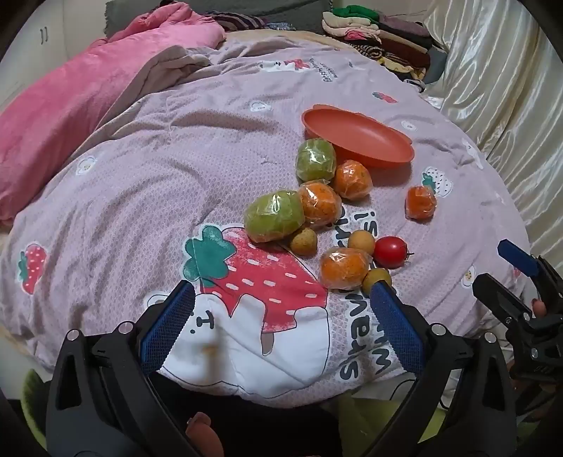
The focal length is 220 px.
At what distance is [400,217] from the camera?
0.218m

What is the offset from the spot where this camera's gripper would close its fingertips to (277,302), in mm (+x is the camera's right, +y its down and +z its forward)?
(-3, 23, 25)

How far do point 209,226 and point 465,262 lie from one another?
0.283 metres

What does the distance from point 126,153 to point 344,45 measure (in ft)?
5.383

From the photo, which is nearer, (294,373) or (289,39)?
(294,373)

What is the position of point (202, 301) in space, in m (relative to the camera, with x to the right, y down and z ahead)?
(-0.059, 0.056, 0.146)

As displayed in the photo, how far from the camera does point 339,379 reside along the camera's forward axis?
13.8 cm

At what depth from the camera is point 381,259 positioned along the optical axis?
17.9 cm

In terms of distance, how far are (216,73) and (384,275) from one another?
491 millimetres

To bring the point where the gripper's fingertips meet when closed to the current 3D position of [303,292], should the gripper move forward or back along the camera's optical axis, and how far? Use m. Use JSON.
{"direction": "forward", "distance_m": 0.034}

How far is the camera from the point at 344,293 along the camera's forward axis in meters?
0.166

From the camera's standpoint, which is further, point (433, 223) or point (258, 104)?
point (258, 104)

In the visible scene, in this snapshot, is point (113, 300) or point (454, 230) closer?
point (113, 300)

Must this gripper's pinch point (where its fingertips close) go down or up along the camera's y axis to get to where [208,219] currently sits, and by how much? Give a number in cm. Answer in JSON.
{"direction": "up", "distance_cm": 4.0}

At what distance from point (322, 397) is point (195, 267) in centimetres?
14.7

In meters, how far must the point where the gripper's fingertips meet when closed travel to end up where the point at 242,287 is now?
0.040

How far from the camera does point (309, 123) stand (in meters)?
0.265

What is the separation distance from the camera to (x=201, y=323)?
137 mm

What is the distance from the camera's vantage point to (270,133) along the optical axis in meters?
0.259

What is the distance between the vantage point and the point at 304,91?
1.128ft

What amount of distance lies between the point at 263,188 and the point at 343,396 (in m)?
0.208

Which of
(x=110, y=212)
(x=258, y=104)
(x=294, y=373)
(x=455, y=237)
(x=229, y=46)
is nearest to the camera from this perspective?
(x=294, y=373)

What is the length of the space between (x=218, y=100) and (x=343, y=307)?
31.9 centimetres

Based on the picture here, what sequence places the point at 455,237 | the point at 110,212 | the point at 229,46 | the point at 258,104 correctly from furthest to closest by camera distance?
1. the point at 229,46
2. the point at 258,104
3. the point at 455,237
4. the point at 110,212

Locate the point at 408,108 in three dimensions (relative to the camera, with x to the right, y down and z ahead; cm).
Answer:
(30.2, -27.7, 39.5)

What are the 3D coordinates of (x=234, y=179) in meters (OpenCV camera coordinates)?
(-0.045, -0.044, 0.203)

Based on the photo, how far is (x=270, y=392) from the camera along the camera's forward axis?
0.405 ft
